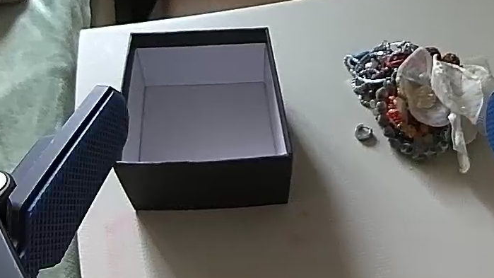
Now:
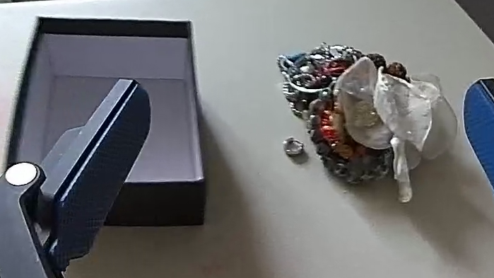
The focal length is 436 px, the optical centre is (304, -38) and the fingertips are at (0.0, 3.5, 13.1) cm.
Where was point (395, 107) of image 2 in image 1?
[450, 87]
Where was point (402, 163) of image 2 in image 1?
[459, 136]
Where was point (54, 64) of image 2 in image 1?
[145, 76]
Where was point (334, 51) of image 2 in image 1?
[394, 47]
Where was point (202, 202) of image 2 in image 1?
[288, 179]
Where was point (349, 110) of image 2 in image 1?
[410, 95]
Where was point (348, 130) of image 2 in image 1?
[410, 112]
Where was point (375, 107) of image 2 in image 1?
[432, 89]
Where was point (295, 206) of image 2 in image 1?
[367, 185]
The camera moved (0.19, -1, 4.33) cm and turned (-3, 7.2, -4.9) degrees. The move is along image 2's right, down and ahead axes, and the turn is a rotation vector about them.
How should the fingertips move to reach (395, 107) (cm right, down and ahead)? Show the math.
Same point in image 1: (450, 87)
Lens distortion: too large to triangulate
Depth ~ 24.5 cm
Right of the camera ~ 5.4 cm
Down from the camera ~ 8.6 cm
From the fingertips = (right, down, depth) - fingertips = (5.4, 8.6, 24.5) - (0.0, 3.5, 13.1) = (5.4, 5.1, 11.4) cm
Would closing now pinch that exact spot? no
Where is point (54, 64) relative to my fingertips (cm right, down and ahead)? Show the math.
Same point in image 1: (145, 76)
Lens distortion: too large to triangulate
Depth ~ 25.8 cm
Right of the camera ~ -17.1 cm
Down from the camera ~ 7.0 cm
From the fingertips = (right, down, depth) - fingertips = (-17.1, 7.0, 25.8) - (0.0, 3.5, 13.1) = (-17.1, 3.5, 12.7) cm
Would closing now pinch that exact spot? no
